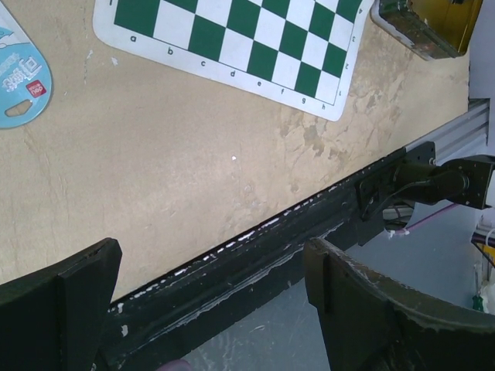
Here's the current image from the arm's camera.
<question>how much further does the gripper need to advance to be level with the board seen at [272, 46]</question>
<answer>About 31 cm.</answer>
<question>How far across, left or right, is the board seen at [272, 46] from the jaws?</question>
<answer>Right by 5 cm.</answer>
